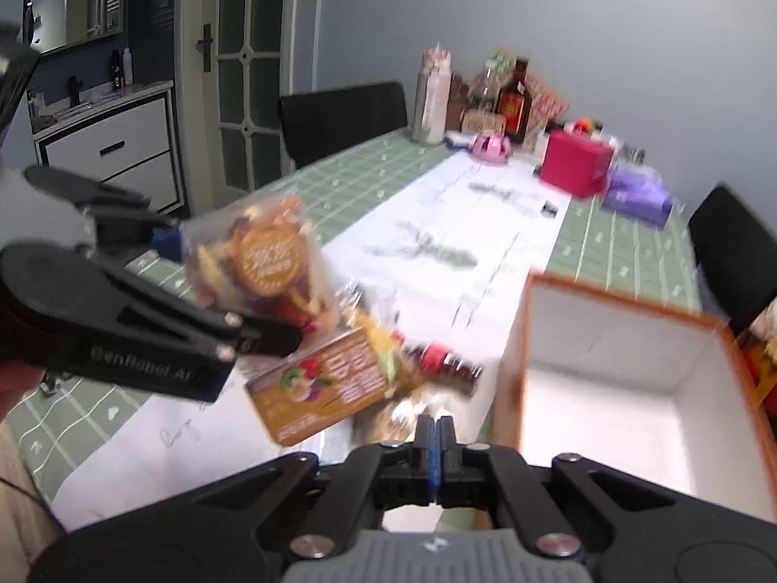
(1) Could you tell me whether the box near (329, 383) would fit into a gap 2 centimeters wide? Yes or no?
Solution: no
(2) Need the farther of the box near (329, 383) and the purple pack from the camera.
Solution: The farther one is the purple pack.
